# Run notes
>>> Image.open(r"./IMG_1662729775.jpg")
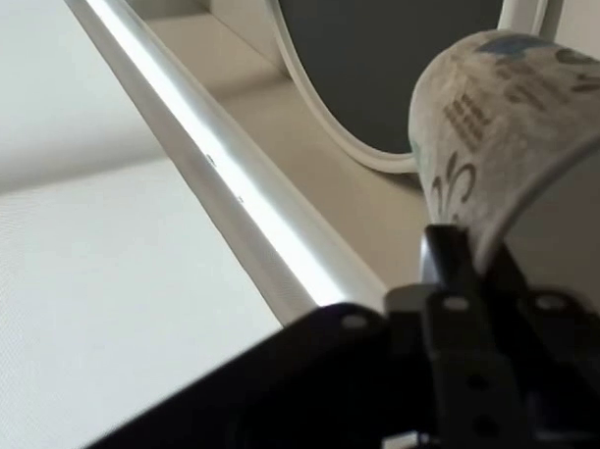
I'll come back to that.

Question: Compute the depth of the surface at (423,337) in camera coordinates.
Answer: approx. 0.12 meters

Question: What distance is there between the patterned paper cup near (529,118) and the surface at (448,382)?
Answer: approx. 0.08 meters

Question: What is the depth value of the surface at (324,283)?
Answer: approx. 0.66 meters

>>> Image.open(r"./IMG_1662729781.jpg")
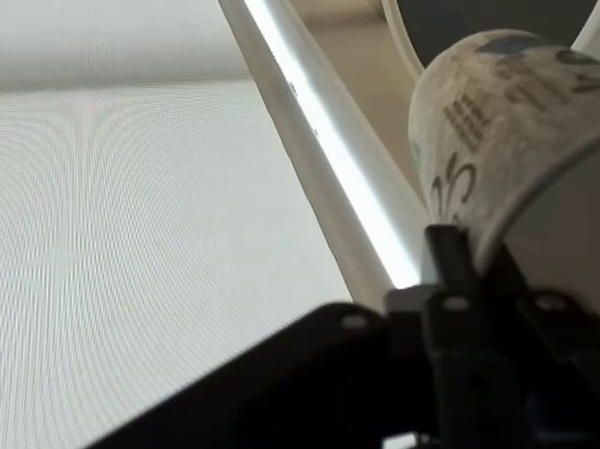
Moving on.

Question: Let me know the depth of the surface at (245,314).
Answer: approx. 0.63 meters

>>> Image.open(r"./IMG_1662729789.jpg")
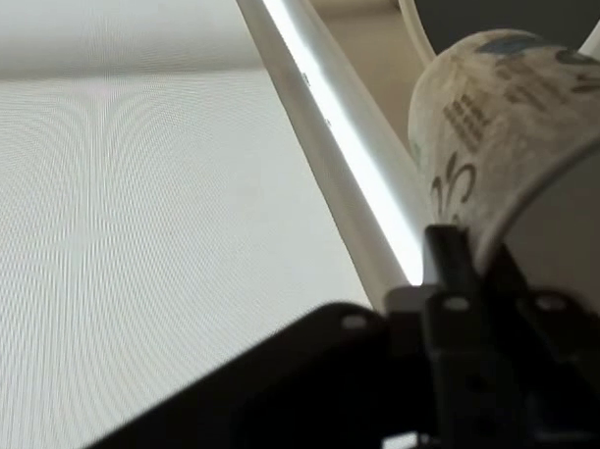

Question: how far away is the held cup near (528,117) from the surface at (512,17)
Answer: approx. 0.47 meters

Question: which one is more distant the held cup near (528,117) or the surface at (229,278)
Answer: the surface at (229,278)

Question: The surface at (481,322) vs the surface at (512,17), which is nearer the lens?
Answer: the surface at (481,322)

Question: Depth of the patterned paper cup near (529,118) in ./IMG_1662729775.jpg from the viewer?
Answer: approx. 0.16 meters

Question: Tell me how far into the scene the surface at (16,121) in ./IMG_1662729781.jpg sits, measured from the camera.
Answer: approx. 0.82 meters

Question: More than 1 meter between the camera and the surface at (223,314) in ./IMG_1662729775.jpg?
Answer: nope

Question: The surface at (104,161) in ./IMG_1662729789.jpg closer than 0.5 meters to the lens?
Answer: nope

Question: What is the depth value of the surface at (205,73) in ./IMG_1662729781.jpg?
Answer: approx. 0.94 meters

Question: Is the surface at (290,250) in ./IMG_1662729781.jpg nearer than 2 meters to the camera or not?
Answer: yep

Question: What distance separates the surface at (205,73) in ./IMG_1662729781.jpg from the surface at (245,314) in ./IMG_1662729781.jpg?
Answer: approx. 0.42 meters

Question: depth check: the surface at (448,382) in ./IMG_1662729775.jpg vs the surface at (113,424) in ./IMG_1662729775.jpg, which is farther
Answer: the surface at (113,424) in ./IMG_1662729775.jpg

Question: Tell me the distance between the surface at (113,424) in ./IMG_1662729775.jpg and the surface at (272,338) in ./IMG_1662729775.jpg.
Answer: approx. 0.51 meters

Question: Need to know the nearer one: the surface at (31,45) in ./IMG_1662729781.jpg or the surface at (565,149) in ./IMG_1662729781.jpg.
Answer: the surface at (565,149) in ./IMG_1662729781.jpg

